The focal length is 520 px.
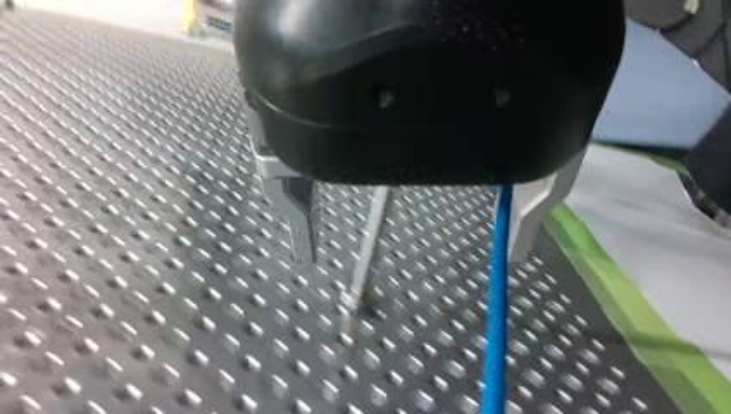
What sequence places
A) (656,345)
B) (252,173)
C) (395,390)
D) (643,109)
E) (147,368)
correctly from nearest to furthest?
(147,368) → (395,390) → (656,345) → (252,173) → (643,109)

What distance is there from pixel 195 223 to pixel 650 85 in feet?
2.75

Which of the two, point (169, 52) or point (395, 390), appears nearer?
point (395, 390)

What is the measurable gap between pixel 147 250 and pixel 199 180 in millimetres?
84

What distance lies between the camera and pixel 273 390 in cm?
20.1

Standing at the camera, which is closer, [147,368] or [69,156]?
[147,368]

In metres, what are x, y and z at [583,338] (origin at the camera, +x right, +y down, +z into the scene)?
(0.114, 0.062, 0.284)

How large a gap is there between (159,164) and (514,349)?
243mm

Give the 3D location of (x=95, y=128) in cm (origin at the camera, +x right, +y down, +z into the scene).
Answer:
(-18.9, -6.5, 36.0)

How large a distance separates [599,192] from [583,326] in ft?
0.91

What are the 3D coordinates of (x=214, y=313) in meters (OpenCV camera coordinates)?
(-0.069, 0.039, 0.230)

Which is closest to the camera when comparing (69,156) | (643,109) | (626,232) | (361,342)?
(361,342)

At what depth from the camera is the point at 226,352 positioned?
21.2cm

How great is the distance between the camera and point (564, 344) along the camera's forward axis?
0.906 ft

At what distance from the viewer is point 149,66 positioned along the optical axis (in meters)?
0.51

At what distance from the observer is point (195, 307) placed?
0.756ft

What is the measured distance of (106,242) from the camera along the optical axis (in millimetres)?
255

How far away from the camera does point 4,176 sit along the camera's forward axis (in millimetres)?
284

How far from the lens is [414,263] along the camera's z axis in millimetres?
310

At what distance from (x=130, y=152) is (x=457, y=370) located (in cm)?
24.9

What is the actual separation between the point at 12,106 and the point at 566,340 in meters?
0.38

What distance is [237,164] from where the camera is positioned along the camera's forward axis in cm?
36.6

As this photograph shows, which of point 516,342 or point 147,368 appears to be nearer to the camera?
point 147,368
